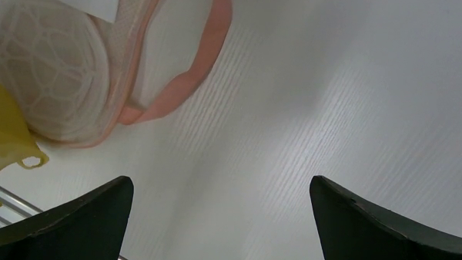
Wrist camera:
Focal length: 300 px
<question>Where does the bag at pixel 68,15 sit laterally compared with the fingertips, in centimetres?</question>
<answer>left by 15.1</answer>
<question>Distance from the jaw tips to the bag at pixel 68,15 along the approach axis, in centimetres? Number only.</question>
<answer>19.9</answer>
